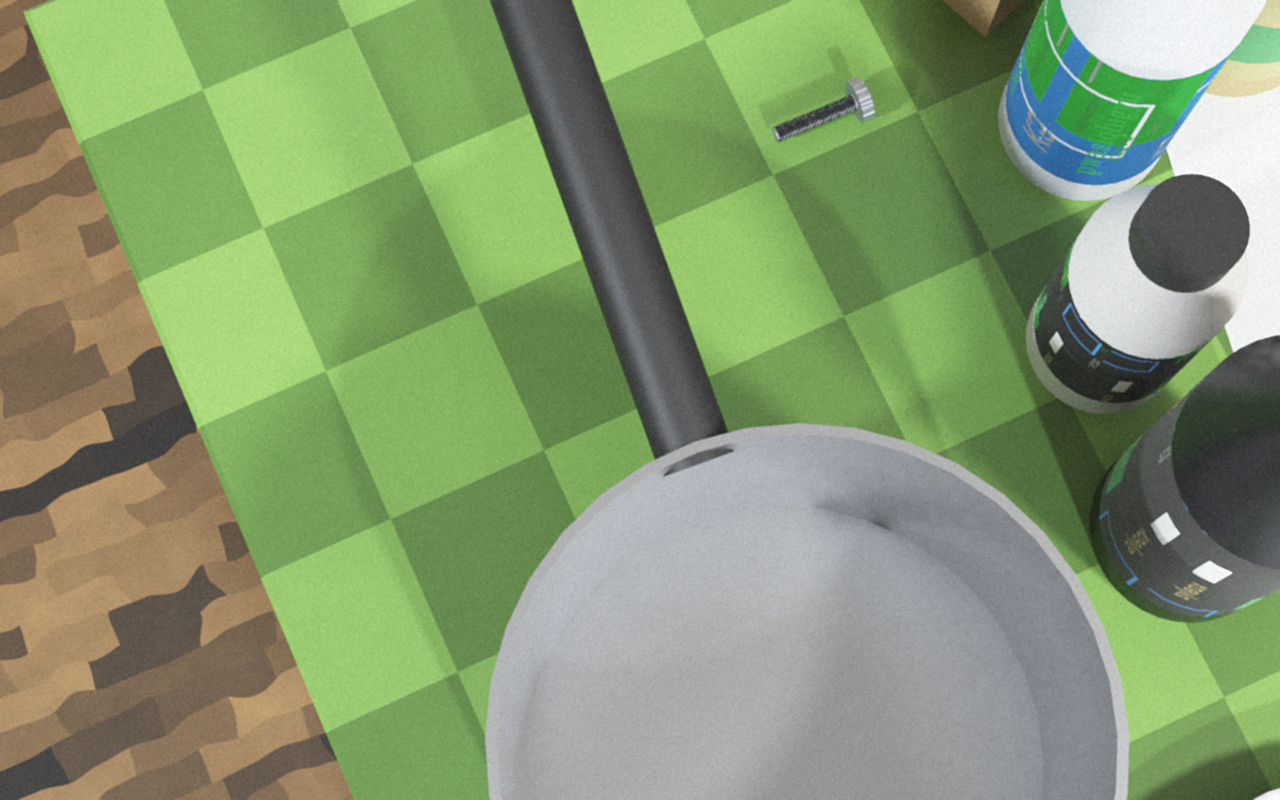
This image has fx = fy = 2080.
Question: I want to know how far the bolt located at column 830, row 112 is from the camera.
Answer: Roughly 26.8 in.

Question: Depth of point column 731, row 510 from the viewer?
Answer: Roughly 25.8 in.

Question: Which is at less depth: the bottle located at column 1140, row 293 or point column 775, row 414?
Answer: The bottle located at column 1140, row 293.

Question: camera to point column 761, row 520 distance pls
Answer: Roughly 25.8 in.

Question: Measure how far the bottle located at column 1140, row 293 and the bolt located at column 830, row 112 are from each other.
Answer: Roughly 5.7 in.

